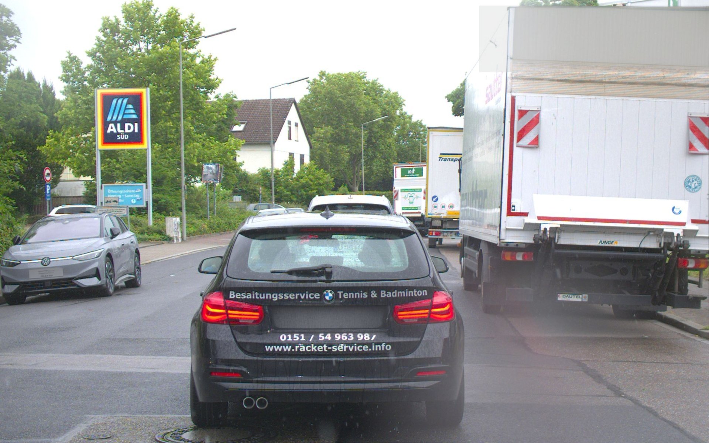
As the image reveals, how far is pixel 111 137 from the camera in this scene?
5172 centimetres

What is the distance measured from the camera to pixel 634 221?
1464 cm

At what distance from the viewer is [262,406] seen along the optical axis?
24.5 ft

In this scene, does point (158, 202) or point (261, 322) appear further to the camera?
point (158, 202)

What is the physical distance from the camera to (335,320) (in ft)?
24.3

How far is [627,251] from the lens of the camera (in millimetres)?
16335

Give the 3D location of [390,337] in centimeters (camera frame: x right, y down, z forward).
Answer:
(22, 70, 742)

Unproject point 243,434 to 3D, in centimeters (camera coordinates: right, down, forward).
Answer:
(-69, 137, 802)

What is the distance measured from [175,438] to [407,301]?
1653 mm

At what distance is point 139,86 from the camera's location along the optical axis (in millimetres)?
62781

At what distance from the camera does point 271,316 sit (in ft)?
24.3

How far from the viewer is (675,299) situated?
49.4ft

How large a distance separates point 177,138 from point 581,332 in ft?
165

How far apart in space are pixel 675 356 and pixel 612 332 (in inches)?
102

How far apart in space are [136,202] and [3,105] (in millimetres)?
22927

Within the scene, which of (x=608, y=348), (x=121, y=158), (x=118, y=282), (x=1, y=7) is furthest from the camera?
(x=121, y=158)

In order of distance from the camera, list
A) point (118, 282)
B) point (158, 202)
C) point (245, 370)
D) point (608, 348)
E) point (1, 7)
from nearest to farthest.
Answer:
point (245, 370), point (608, 348), point (118, 282), point (1, 7), point (158, 202)

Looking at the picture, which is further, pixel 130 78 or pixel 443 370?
pixel 130 78

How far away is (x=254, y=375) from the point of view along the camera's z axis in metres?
7.35

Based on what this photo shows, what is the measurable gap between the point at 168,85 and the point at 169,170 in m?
5.12

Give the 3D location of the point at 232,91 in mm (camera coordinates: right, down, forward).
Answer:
(-6864, -7177, 72813)

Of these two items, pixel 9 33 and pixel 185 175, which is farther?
pixel 185 175

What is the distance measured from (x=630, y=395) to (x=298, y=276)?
12.4 ft
